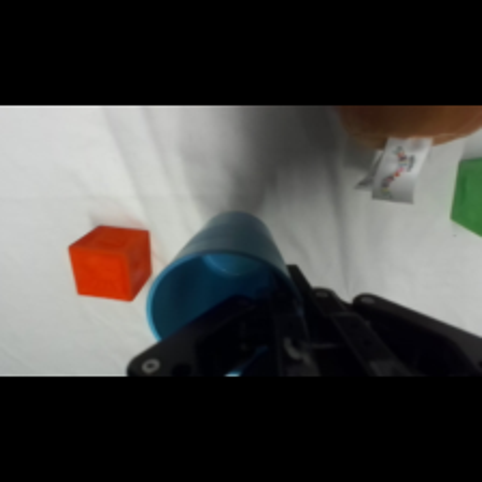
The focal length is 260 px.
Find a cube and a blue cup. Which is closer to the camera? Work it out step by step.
Cube: at (110, 261), depth ~ 24.1 cm
Blue cup: at (220, 278), depth ~ 19.6 cm
Depths: 19.6 < 24.1
Answer: blue cup
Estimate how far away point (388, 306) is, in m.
0.109
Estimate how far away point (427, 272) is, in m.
0.270
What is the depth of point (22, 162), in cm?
25.8
